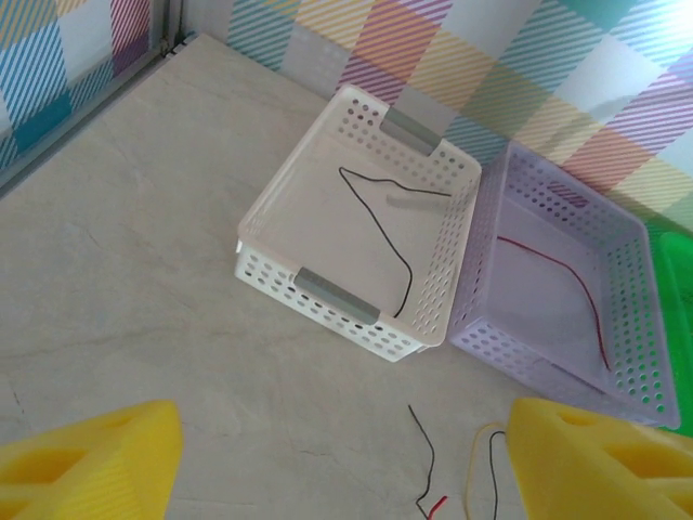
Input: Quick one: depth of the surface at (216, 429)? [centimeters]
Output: about 35.1 centimeters
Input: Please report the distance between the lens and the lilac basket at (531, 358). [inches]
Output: about 17.4 inches
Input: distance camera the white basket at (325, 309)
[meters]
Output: about 0.405 meters
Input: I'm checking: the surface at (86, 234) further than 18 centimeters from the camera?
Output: yes
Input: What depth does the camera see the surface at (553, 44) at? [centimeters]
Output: about 51.9 centimeters
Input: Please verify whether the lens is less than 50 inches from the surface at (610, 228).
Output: yes
